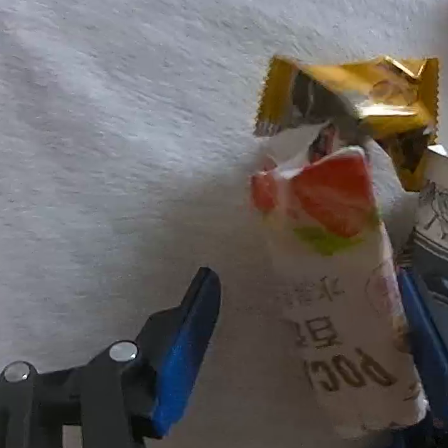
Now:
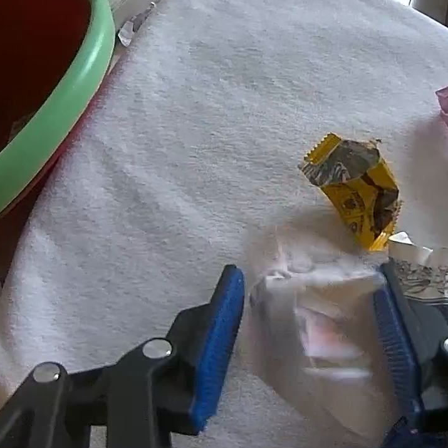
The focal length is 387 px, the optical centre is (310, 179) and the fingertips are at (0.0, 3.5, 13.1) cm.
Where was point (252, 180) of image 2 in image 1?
[204, 47]
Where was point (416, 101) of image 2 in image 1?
out of view
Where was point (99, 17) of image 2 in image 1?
out of view
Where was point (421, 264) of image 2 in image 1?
out of view
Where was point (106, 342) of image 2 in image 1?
out of view
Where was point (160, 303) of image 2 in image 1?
[52, 241]
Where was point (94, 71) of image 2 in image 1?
out of view
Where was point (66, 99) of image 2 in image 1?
out of view
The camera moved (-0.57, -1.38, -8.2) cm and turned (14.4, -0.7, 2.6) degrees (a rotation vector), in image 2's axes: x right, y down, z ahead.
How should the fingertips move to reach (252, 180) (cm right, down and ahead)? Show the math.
Same point in image 1: (204, 47)
Lens distortion: too large to triangulate
Depth by eye ≈ 22.7 cm
Right of the camera = (x − centre x) × depth / focal length = (252 − 310) × 22.7 / 387 = -3.4 cm
Down from the camera = (y − centre y) × depth / focal length = (180 − 179) × 22.7 / 387 = 0.1 cm
From the fingertips = (right, down, depth) − fingertips = (-3.4, 0.1, 22.7) − (0.0, 3.5, 13.1) = (-3.4, -3.4, 9.6) cm
If I closed now, would that point be between the fingertips? no
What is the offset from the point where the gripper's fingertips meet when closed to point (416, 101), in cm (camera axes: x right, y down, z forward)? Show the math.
Same point in image 1: out of view, so can't triangulate
Depth by eye ≈ 30.4 cm
Right of the camera ≈ 8.7 cm
Down from the camera ≈ -6.3 cm
From the fingertips = (right, down, depth) − fingertips = (8.7, -6.3, 30.4) − (0.0, 3.5, 13.1) = (8.7, -9.8, 17.3) cm
If I closed now, would that point be between the fingertips? no
